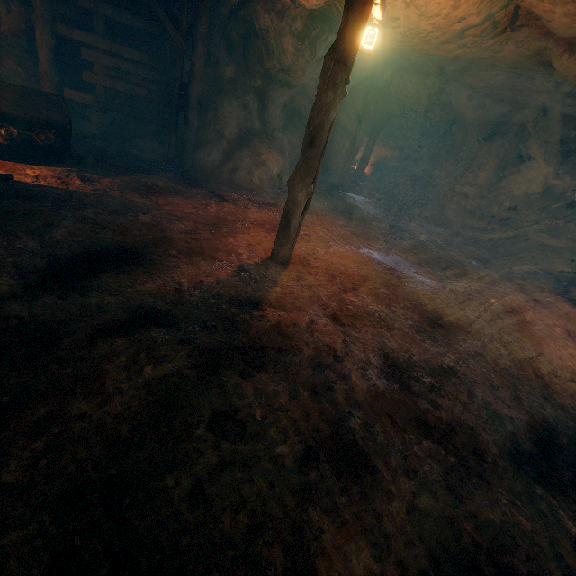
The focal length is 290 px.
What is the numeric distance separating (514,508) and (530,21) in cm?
839

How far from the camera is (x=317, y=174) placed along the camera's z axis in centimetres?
480

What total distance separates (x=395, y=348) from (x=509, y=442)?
4.99 ft

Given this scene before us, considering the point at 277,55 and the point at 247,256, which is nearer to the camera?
the point at 247,256

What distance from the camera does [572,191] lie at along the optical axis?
38.8 ft

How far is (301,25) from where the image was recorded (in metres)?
7.94

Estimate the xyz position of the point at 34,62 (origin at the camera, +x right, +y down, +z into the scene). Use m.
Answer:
(-6.81, -6.06, 7.74)

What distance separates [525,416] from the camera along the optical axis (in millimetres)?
3564

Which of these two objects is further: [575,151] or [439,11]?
[575,151]

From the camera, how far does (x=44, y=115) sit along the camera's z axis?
5.70 meters

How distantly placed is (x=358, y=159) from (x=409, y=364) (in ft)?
72.1

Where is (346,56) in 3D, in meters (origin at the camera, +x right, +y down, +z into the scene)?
(0.76, -3.03, 3.77)

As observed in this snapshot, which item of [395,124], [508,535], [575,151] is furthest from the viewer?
[395,124]

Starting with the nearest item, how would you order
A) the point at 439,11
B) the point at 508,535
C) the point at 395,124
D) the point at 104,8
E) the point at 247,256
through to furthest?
the point at 508,535 < the point at 247,256 < the point at 439,11 < the point at 104,8 < the point at 395,124

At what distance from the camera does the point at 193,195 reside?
23.1 ft

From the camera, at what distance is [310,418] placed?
99.7 inches

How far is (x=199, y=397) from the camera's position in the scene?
2.35 metres

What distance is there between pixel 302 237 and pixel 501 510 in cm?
549

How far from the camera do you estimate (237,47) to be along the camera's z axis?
8875 mm

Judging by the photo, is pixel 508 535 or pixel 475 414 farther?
pixel 475 414

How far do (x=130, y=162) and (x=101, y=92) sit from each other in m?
2.14

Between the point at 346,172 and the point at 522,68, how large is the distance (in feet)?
26.0

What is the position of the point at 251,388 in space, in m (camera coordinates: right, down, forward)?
(-0.33, 0.90, 2.59)
